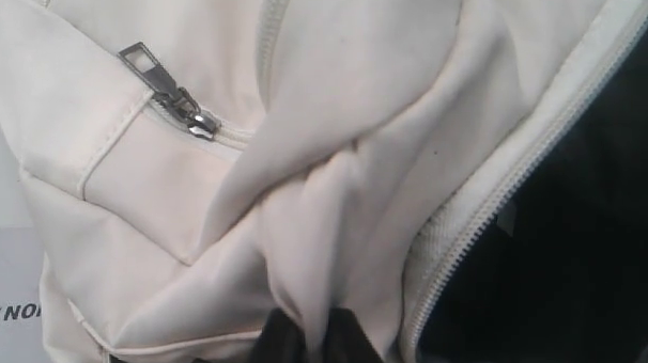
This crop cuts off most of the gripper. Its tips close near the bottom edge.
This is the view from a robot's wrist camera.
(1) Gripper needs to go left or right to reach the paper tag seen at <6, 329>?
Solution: left
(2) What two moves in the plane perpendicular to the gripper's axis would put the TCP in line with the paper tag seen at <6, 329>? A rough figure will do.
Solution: left: 12 centimetres, down: 5 centimetres
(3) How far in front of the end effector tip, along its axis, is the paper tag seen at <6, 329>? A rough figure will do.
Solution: 8 centimetres
